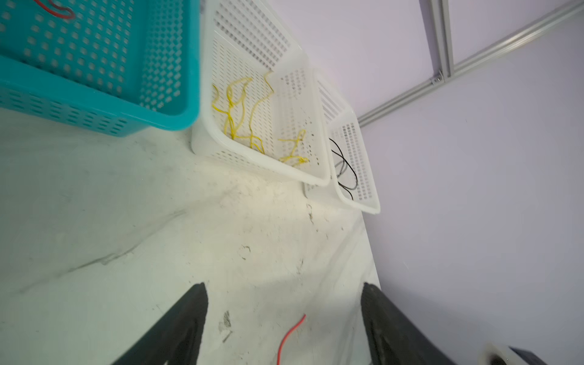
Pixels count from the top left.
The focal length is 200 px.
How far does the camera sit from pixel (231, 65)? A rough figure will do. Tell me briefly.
In camera coordinates, pixel (231, 65) has a depth of 17 inches.
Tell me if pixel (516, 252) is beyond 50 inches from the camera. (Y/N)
N
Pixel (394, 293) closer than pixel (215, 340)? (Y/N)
N
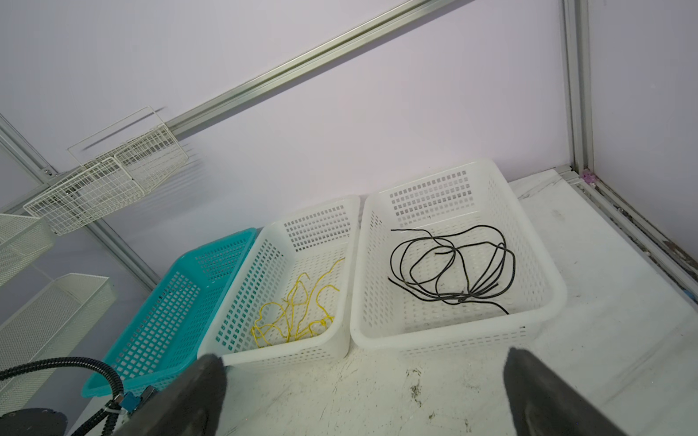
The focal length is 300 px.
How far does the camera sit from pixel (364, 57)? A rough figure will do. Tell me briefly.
In camera coordinates, pixel (364, 57) has a depth of 22 inches.
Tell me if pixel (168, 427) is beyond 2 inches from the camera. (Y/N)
Y
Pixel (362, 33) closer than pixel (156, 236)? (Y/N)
Y
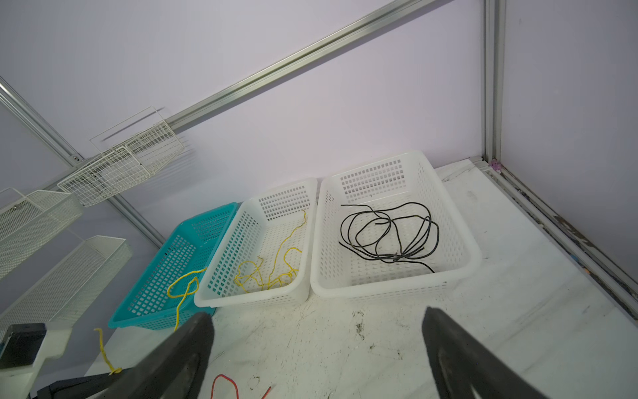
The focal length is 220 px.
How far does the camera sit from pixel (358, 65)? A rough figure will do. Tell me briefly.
In camera coordinates, pixel (358, 65) has a depth of 21 inches.
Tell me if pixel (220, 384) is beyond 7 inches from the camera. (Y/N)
Y
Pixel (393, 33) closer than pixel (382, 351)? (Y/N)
N
